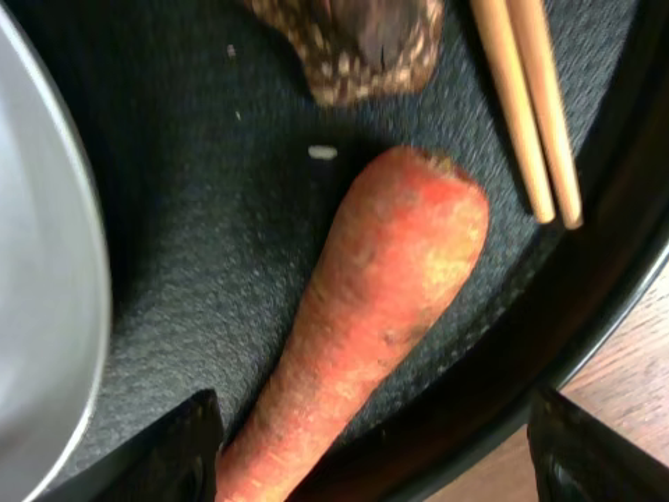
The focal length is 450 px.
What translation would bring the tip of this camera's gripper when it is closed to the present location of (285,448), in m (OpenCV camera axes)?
(-0.021, 0.016, 0.022)

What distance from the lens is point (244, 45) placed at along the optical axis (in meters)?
0.098

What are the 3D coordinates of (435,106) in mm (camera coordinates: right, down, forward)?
(24, -34, 104)

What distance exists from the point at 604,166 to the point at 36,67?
12.7cm

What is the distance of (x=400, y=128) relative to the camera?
10.6 cm

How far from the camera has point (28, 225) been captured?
106 millimetres

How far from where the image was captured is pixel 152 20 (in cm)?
9.6

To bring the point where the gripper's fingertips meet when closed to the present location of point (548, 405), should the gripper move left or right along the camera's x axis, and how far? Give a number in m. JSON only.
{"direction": "right", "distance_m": 0.032}

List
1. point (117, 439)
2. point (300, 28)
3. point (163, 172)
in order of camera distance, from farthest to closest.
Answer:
point (117, 439) → point (163, 172) → point (300, 28)

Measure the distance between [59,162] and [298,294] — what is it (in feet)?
0.199

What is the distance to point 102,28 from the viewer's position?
0.096 m

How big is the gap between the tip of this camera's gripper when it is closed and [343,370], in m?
0.013

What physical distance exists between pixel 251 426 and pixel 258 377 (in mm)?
13

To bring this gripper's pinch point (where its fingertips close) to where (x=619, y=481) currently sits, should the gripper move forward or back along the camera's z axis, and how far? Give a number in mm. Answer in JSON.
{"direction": "back", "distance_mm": 37}

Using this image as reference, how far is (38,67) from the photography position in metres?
0.093

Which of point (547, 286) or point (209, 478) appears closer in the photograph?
point (209, 478)

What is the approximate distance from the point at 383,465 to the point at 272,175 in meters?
0.089

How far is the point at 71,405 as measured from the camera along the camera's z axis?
0.386ft

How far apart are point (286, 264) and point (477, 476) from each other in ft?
0.344

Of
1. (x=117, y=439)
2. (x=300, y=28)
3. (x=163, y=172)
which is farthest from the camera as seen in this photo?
(x=117, y=439)

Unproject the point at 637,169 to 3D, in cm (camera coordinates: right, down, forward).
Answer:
(7.4, -2.0, 10.4)

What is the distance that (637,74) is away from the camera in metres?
0.101

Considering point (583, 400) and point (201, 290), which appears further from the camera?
point (583, 400)

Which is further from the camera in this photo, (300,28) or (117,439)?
(117,439)

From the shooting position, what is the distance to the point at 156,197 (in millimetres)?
110

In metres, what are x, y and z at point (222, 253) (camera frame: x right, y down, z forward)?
(-0.028, 0.001, 0.116)

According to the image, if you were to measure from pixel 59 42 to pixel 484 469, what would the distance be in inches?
6.70
